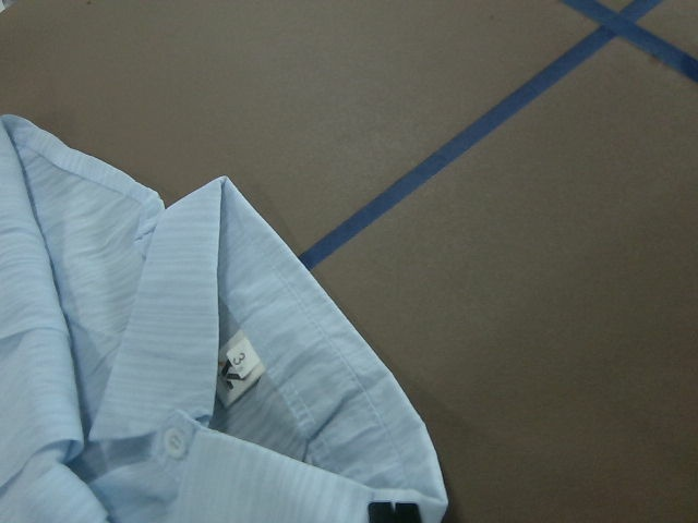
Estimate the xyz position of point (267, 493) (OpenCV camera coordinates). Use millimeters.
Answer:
(-29, 82, 178)

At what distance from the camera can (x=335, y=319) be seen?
21.5 centimetres

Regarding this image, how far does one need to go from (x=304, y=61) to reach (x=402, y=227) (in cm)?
13.3

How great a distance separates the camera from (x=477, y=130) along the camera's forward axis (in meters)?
0.24

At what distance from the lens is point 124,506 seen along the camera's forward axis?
0.680 ft

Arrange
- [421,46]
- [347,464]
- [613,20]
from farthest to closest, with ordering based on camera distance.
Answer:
1. [421,46]
2. [613,20]
3. [347,464]

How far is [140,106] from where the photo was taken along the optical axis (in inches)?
12.98

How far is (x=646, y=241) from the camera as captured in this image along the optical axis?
199 millimetres

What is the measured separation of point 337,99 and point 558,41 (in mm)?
116

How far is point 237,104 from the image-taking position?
0.30 metres

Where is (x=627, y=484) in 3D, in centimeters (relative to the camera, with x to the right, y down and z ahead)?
(9.2, 7.5, 16.8)

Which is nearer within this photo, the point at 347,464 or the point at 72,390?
the point at 347,464

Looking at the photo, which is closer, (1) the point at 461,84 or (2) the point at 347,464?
(2) the point at 347,464

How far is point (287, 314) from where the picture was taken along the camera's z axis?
0.729 feet

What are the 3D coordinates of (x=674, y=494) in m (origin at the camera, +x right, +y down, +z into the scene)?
(0.105, 0.076, 0.163)

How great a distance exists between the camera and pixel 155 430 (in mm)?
208

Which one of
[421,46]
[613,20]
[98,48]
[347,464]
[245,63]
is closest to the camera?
[347,464]

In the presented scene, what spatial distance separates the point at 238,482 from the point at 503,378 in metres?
0.11

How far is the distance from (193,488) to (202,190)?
0.14m

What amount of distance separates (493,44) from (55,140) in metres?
0.28

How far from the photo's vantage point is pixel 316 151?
268 millimetres

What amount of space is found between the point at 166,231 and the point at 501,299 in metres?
0.16

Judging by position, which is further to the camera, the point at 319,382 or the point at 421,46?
the point at 421,46
